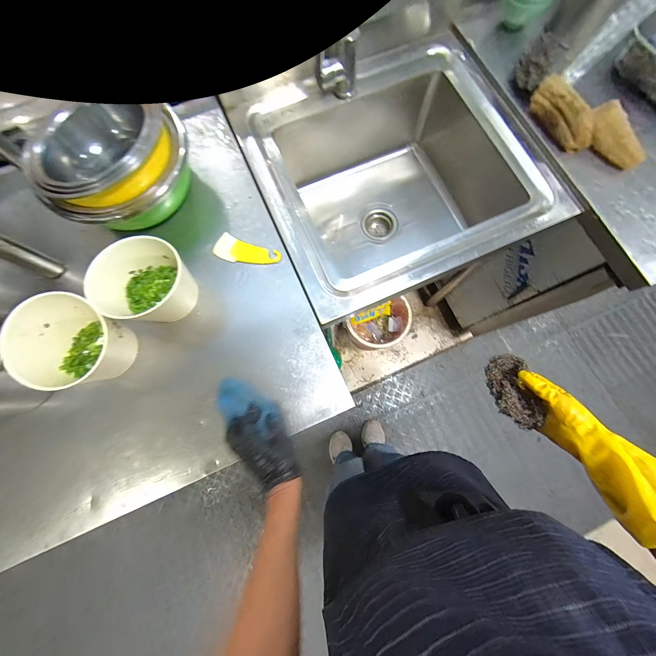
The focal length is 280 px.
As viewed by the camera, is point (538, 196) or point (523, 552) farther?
point (538, 196)

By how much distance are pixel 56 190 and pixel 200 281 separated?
0.247 meters

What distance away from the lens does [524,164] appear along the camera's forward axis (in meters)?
0.600

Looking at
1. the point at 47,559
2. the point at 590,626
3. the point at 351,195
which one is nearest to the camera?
the point at 590,626

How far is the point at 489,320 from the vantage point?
1059mm

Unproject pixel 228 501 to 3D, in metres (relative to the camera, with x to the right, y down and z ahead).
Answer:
(-0.426, 0.744, 1.182)

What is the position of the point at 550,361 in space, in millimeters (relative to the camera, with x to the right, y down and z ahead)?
(1103, 168, 1370)

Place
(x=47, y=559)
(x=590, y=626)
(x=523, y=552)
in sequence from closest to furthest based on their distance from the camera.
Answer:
(x=590, y=626), (x=523, y=552), (x=47, y=559)

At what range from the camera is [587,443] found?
0.386 meters

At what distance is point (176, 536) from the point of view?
3.789 ft

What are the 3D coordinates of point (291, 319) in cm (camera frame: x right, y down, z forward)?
(-7.0, -1.6, 52.9)

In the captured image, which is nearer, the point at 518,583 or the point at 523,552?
the point at 518,583

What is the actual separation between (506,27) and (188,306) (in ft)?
3.153

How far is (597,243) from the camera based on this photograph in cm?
58.1

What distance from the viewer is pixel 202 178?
1.924 ft

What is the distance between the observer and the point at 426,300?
139.5 cm

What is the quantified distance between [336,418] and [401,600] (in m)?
1.052

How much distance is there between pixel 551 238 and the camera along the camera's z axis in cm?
67.4

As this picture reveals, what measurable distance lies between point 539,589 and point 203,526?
4.406ft

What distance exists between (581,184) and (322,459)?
119.6 centimetres

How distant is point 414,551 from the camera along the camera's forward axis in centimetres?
26.1

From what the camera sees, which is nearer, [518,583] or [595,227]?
[518,583]

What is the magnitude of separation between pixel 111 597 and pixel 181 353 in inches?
55.63
